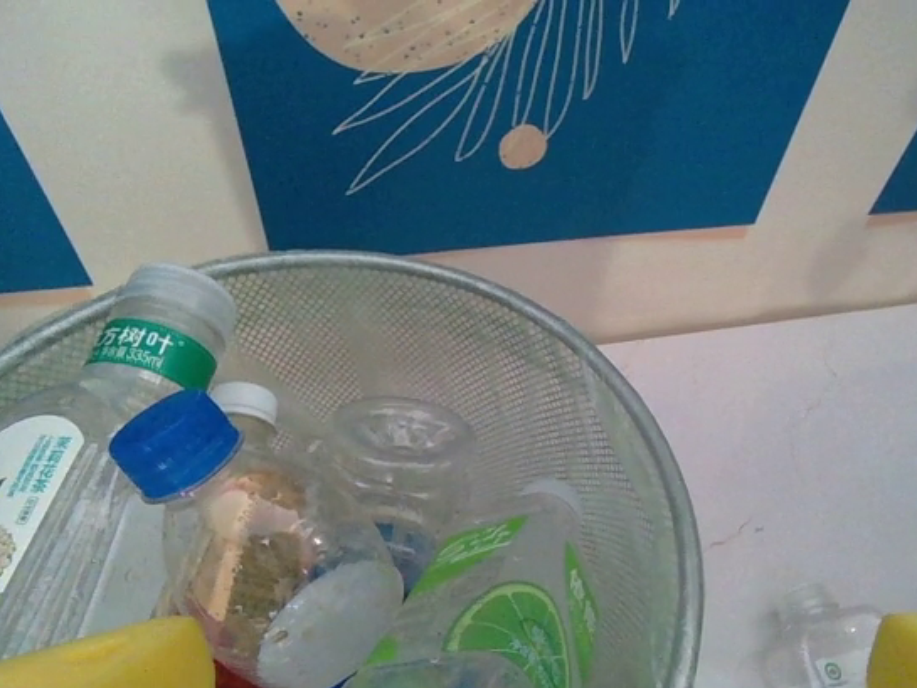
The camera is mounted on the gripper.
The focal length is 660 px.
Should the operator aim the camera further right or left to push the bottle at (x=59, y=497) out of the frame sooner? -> Right.
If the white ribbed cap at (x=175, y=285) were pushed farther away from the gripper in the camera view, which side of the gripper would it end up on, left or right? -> Left.
